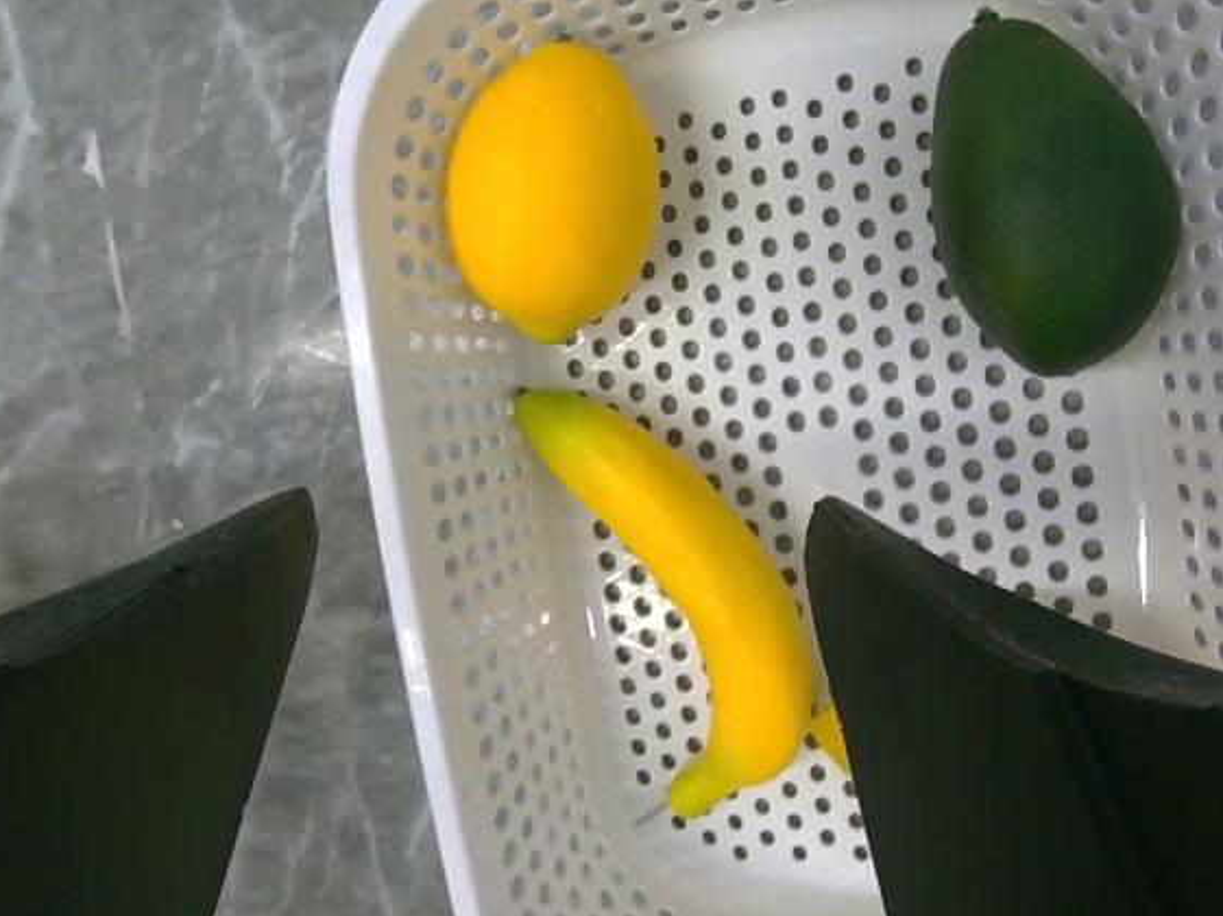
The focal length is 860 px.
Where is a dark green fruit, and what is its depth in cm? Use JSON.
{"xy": [1058, 223], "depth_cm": 21.9}
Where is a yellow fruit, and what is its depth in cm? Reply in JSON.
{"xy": [554, 158], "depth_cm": 24.5}
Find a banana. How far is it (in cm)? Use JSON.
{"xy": [633, 478], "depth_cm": 27.6}
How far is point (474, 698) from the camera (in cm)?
26.4
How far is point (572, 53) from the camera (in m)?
0.254
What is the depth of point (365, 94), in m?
0.235
